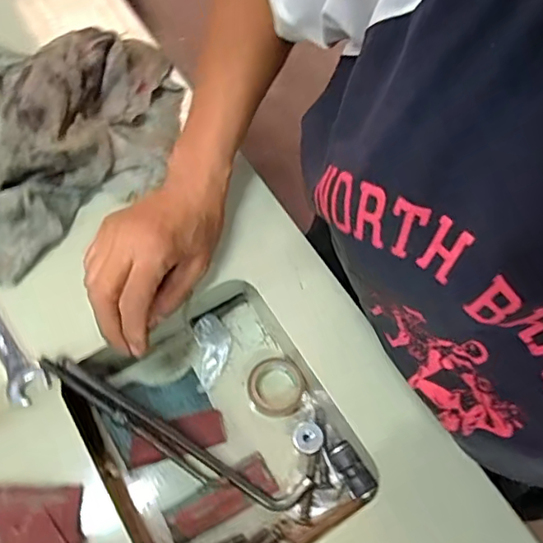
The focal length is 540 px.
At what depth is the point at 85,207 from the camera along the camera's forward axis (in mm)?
443

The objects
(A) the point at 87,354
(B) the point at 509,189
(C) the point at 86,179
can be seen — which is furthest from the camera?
(C) the point at 86,179

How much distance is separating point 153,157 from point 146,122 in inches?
1.73

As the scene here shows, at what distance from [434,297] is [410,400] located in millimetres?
132

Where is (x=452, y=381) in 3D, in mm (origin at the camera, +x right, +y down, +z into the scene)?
(109, 66, 326)

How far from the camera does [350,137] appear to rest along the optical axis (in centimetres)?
29.9

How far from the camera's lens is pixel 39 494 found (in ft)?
1.13

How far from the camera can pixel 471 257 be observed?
0.838 ft

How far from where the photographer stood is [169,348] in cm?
45.6

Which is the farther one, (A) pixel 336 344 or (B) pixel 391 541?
(A) pixel 336 344

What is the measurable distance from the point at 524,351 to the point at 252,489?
0.23m

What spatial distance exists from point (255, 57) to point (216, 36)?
0.03 meters

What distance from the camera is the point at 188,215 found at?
39.0 cm

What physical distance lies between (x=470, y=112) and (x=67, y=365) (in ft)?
1.00

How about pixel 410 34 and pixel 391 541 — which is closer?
pixel 410 34

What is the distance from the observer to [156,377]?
441 mm

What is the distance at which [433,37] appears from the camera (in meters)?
0.23

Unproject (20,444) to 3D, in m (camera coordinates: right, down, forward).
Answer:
(-0.167, 0.115, 0.362)

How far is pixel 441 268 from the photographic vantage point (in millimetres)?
272

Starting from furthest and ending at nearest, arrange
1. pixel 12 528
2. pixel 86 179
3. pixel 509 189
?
pixel 86 179 → pixel 12 528 → pixel 509 189

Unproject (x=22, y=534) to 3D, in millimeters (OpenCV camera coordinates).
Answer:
(-150, 158, 326)

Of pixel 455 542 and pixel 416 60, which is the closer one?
pixel 416 60

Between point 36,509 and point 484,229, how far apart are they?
31.0 cm
